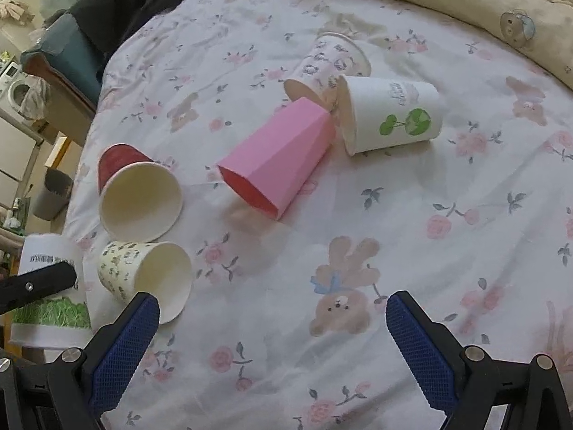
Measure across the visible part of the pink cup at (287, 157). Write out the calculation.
Real size ≈ 5.8 cm
Edge pixels: (253, 133), (311, 174)
Size in pixels = sqrt((311 - 253)^2 + (174 - 133)^2) = 71 px
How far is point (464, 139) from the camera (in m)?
0.209
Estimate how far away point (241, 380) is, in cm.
19.4
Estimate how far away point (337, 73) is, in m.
0.238
